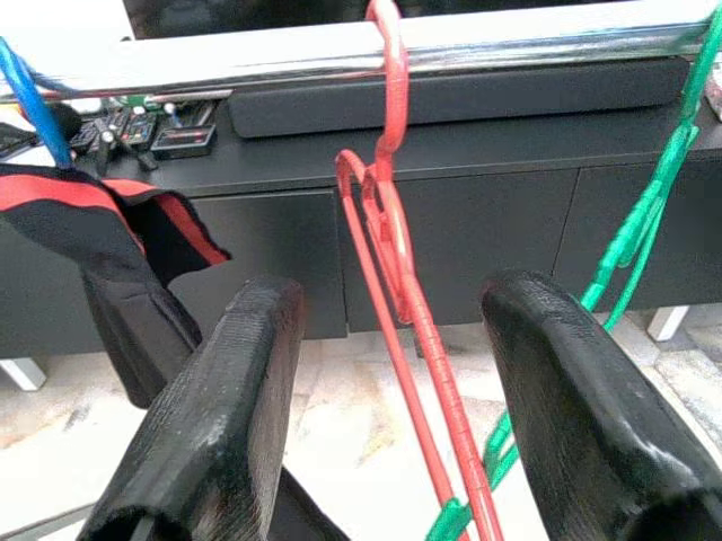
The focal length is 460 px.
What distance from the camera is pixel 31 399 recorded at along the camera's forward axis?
101.3 cm

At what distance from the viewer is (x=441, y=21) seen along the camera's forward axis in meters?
0.181

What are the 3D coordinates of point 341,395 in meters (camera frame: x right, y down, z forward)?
(-0.051, 0.279, 1.014)

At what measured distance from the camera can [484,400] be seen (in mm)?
953

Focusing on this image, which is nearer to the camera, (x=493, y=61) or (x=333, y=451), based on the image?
(x=493, y=61)

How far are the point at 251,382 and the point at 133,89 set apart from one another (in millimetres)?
184

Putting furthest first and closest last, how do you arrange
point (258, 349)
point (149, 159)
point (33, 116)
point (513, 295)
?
point (149, 159)
point (33, 116)
point (513, 295)
point (258, 349)

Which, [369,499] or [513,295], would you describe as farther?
[369,499]

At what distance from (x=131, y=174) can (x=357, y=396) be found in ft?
2.060

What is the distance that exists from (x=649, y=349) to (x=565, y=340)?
116.2 centimetres

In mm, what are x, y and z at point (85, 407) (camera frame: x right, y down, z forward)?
(-610, 301, 989)

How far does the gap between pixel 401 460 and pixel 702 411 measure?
2.039 feet

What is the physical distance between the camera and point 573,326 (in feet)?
0.234

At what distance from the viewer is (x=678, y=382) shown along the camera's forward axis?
0.969m

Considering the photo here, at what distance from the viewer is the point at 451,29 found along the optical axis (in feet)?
0.595

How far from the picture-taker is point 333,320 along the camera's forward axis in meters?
0.836

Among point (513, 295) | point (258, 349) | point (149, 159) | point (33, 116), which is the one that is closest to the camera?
point (258, 349)

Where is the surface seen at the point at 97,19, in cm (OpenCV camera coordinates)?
(-51.3, -48.2, 87.0)

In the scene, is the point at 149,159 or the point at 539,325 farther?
the point at 149,159

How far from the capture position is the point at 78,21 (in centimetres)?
87.2

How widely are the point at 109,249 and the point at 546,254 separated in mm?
692

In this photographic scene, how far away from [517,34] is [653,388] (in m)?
0.164

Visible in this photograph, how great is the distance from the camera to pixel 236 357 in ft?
0.214
